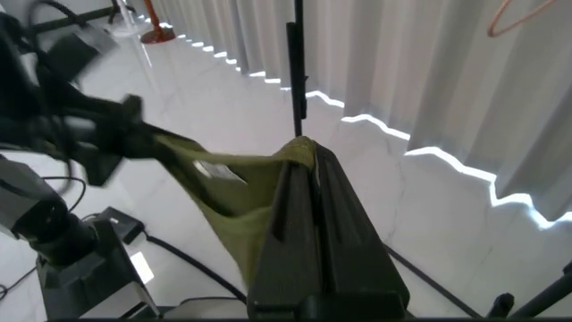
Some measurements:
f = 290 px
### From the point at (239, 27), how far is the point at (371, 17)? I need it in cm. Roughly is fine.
It comes to 102 cm.

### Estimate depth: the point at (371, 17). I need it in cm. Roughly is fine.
129 cm from the camera.

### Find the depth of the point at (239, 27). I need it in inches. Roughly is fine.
Estimated at 78 in.

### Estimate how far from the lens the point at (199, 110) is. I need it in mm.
About 1849 mm from the camera.

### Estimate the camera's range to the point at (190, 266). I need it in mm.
That's 1049 mm.

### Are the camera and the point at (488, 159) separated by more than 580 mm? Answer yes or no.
yes

